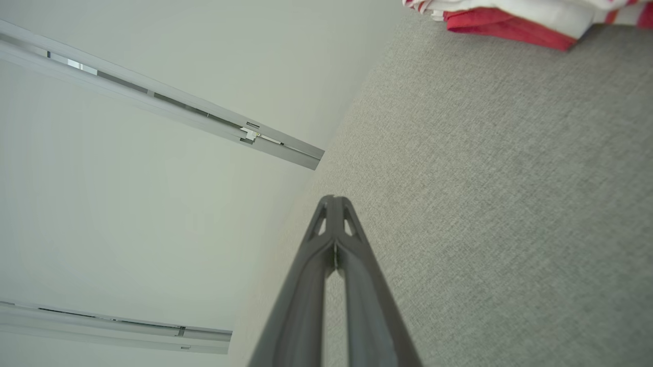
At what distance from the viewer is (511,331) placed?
0.12m

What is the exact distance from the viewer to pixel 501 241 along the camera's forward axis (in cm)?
13.2

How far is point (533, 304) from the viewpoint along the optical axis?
0.11m

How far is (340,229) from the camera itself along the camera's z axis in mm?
84

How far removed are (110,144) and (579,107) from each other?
0.77m

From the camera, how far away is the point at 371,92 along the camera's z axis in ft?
1.11

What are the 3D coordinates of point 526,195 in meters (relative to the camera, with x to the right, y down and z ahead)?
(0.104, 0.007, 0.128)

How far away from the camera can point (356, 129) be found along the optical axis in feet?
1.12

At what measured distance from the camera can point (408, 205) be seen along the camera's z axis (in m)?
0.20

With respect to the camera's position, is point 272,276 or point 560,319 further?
point 272,276

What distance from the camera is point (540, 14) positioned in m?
0.12

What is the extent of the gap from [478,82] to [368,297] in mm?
181

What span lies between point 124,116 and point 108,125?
0.137ft

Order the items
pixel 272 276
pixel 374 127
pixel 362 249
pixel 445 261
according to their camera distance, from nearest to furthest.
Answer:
1. pixel 362 249
2. pixel 445 261
3. pixel 374 127
4. pixel 272 276

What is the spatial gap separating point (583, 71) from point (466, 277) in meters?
0.12

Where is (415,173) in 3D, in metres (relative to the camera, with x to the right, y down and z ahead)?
(0.073, -0.007, 0.204)

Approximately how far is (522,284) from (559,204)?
1.65 inches

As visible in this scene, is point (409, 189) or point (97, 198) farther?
point (97, 198)

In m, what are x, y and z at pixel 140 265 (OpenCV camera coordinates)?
(-0.522, 0.237, 0.699)

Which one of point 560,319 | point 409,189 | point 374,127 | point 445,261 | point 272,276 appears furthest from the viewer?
point 272,276

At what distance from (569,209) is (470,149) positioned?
6.6 cm

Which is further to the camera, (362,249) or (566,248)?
(566,248)

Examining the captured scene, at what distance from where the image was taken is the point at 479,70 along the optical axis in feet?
0.59
